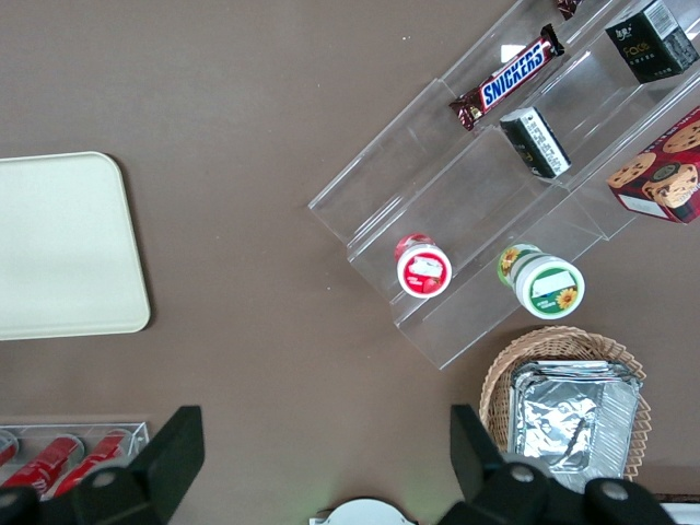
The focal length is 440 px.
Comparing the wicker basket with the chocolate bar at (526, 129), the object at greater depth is the wicker basket.
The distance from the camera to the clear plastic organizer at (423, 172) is fifty-seven centimetres.
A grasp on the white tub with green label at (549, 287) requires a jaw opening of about five centimetres.
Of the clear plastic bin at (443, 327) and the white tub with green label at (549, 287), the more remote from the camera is the clear plastic bin.
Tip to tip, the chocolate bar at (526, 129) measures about eight centimetres.
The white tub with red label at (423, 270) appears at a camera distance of thirty-nine centimetres.
